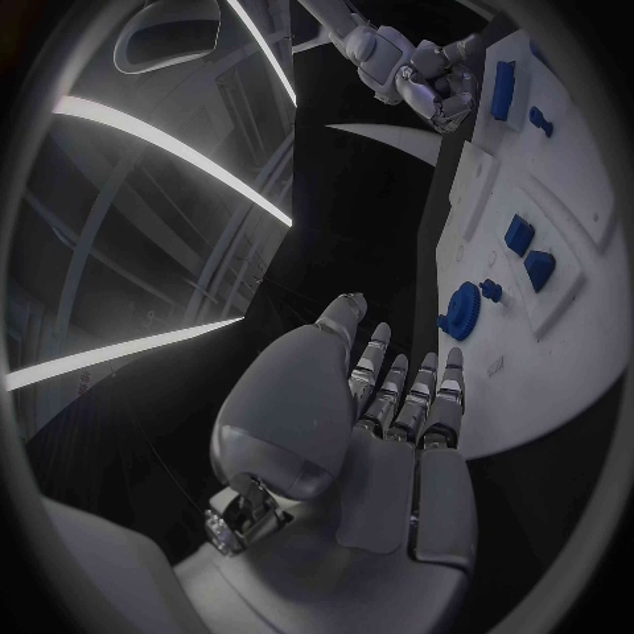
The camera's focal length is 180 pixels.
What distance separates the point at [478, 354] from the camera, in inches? In this image, the depth of the point at [478, 354] is roughly 5.3 inches.
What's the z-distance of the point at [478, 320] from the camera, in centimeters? The camera sees the point at [478, 320] at a depth of 14.7 centimeters.
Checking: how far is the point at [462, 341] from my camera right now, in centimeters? The distance between the lens and the point at [462, 341] is 17.0 centimeters.
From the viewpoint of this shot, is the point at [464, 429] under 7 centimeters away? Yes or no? no
